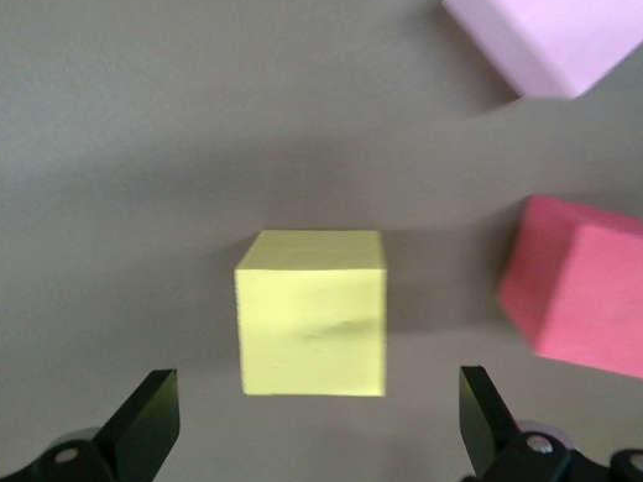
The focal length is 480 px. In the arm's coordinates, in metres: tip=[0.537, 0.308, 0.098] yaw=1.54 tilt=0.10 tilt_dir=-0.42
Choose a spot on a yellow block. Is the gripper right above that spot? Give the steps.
Yellow block: pixel (310, 286)
Spot straight below the gripper: (327, 322)
Gap right in the image ≈ -0.006 m
Gap up in the image ≈ 0.016 m
Image right, in the arm's axes = (cos(yaw), sin(yaw)) = (cos(1.54), sin(1.54)) = (0.031, 1.000)
Image up, in the arm's axes = (-sin(yaw), cos(yaw)) = (-1.000, 0.031)
Move = gap right · image right + gap up · image up = -0.006 · (0.031, 1.000) + 0.016 · (-1.000, 0.031) = (-0.016, -0.006) m
Goal = tip + move = (0.537, 0.308) + (-0.016, -0.006) = (0.521, 0.302) m
Length of the move = √((-0.016)² + (-0.006)²) = 0.017 m
Lined up (within 0.02 m)? 0.017 < 0.02, so yes
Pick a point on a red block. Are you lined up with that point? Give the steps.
Red block: pixel (604, 292)
Spot straight below the gripper: (327, 322)
Gap right in the image ≈ 0.118 m
Gap up in the image ≈ 0.012 m
Image right, in the arm's axes = (cos(yaw), sin(yaw)) = (cos(1.54), sin(1.54)) = (0.031, 1.000)
Image up, in the arm's axes = (-sin(yaw), cos(yaw)) = (-1.000, 0.031)
Move = gap right · image right + gap up · image up = 0.118 · (0.031, 1.000) + 0.012 · (-1.000, 0.031) = (-0.008, 0.118) m
Goal = tip + move = (0.537, 0.308) + (-0.008, 0.118) = (0.529, 0.426) m
Length of the move = √((-0.008)² + 0.118²) = 0.118 m
Lined up (within 0.02 m)? 0.118 ≥ 0.02, so no
